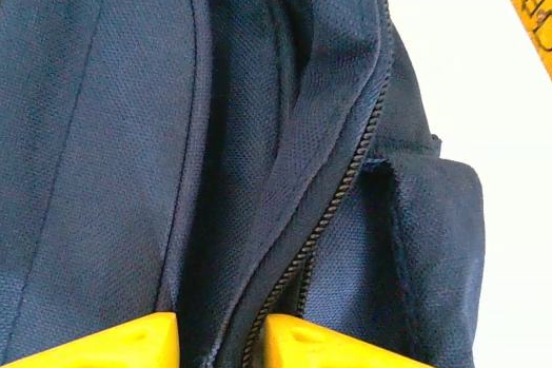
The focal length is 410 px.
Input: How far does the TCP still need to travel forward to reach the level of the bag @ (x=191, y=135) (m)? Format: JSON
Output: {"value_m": 0.029}
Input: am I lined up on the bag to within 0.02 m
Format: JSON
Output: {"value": false}
